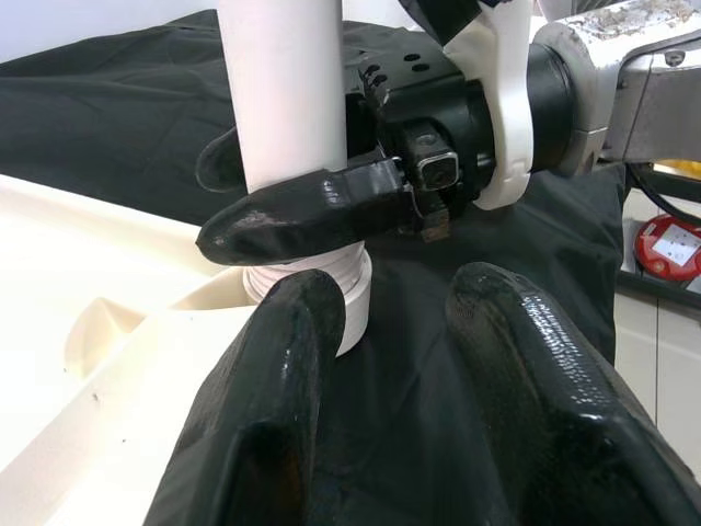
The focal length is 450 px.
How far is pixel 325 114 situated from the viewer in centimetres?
13.9

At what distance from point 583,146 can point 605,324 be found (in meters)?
0.126

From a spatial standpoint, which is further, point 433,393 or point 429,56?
point 433,393

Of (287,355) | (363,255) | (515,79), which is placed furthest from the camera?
(363,255)

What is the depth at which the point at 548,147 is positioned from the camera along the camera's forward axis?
0.152 m

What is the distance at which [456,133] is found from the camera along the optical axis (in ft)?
0.440

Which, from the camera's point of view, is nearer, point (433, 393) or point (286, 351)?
point (286, 351)

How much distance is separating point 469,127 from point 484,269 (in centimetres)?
6.4

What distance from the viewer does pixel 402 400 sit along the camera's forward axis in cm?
19.4

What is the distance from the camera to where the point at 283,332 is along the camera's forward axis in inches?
2.68

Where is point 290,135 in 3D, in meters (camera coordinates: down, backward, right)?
(-0.040, -0.139, -0.020)

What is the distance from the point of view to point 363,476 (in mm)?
171

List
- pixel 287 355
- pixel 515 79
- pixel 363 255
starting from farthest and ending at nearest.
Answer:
pixel 363 255
pixel 515 79
pixel 287 355

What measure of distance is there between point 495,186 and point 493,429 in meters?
0.095

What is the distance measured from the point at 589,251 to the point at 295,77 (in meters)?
0.218

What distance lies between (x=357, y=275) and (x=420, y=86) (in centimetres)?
8.0

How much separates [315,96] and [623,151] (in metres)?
0.111

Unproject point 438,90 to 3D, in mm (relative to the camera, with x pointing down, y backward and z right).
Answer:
(-51, -132, 25)

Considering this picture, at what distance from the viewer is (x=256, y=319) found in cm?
7.3

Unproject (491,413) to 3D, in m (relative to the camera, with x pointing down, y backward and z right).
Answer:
(0.026, -0.075, 0.023)

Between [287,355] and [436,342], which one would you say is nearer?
[287,355]

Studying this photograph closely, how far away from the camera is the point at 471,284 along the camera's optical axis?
3.39 inches

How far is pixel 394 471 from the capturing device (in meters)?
0.172
